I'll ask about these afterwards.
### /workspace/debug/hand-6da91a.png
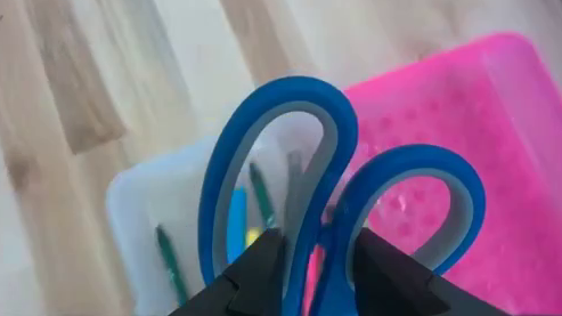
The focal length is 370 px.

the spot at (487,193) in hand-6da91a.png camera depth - 0.234 m
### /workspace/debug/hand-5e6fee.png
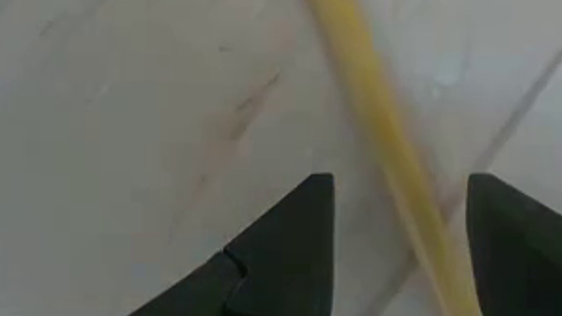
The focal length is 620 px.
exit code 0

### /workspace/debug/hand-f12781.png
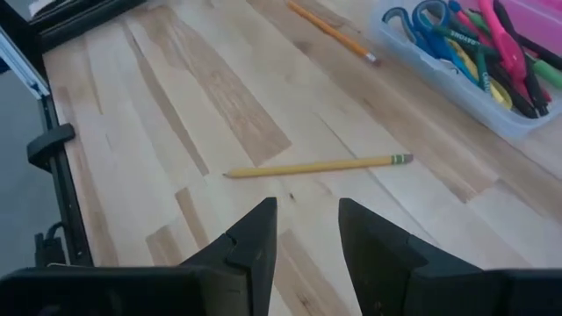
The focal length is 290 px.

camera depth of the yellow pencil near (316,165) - 0.289 m
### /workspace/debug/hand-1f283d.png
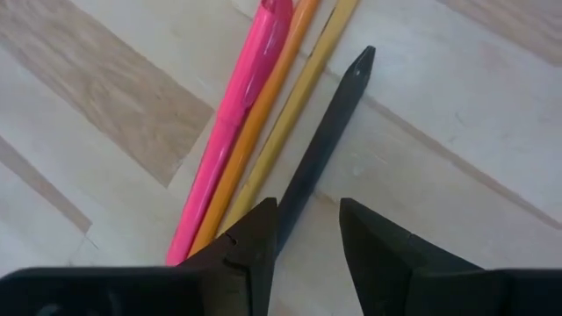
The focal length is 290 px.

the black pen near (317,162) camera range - 0.121 m
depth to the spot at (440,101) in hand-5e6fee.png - 0.119 m
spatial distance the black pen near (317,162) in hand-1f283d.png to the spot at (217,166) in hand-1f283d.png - 0.044 m
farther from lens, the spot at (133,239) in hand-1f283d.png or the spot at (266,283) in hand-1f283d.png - the spot at (133,239) in hand-1f283d.png
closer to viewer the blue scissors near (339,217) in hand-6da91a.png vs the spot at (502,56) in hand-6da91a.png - the blue scissors near (339,217) in hand-6da91a.png
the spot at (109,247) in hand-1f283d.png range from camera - 0.152 m
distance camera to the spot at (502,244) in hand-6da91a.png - 0.227 m
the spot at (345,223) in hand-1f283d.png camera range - 0.097 m
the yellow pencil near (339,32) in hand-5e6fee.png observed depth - 0.114 m
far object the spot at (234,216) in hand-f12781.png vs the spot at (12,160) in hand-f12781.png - the spot at (12,160) in hand-f12781.png
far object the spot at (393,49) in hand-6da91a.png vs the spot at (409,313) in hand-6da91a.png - the spot at (393,49) in hand-6da91a.png
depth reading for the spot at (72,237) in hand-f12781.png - 0.297 m
